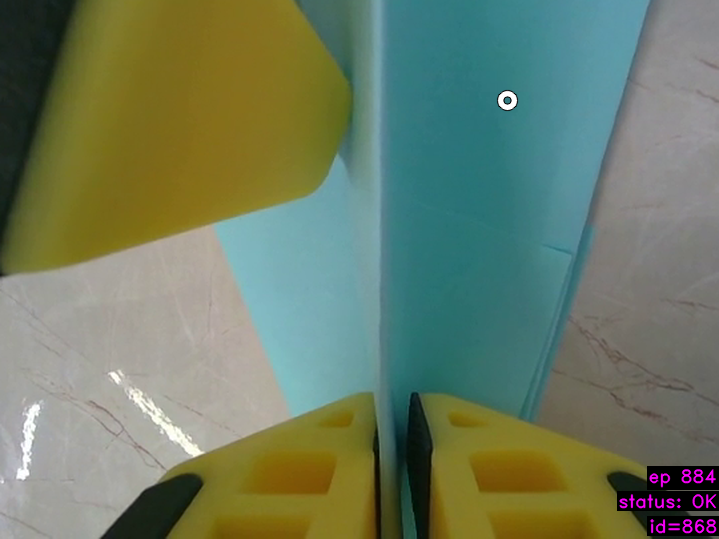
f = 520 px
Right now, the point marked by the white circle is 0.06 meters from the gripper tips.
